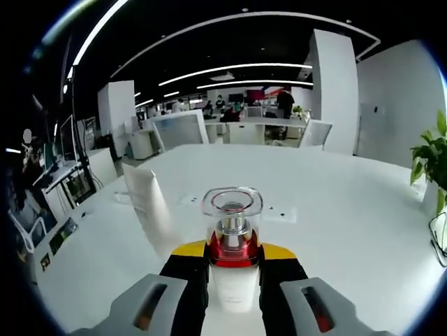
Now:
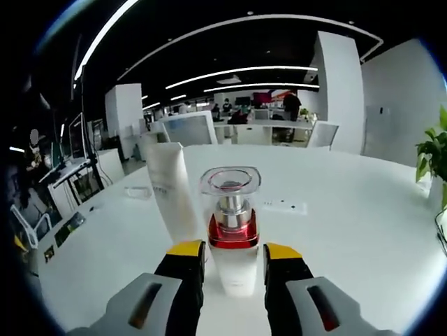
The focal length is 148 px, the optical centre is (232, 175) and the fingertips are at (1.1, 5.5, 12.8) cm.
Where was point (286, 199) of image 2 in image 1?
[277, 205]
